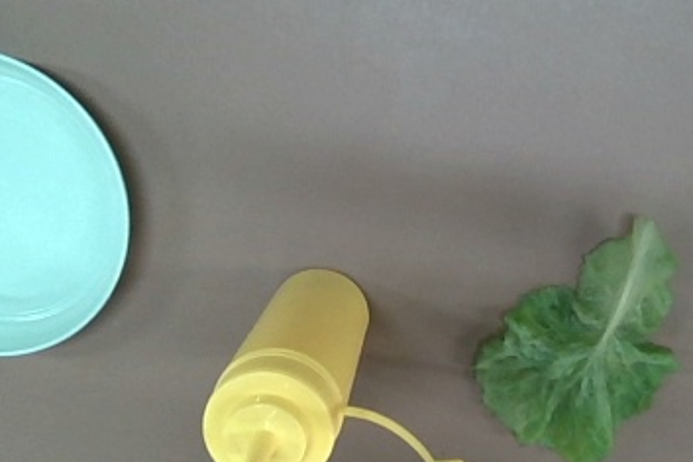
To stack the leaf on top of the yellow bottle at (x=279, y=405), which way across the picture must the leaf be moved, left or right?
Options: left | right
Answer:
left
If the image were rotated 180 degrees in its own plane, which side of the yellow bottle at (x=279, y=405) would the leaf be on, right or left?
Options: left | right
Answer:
left
